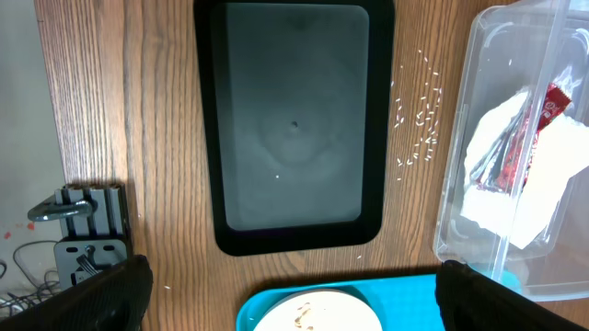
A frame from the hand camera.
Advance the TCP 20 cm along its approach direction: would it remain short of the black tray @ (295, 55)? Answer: Yes.
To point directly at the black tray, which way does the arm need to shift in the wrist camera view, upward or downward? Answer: Up.
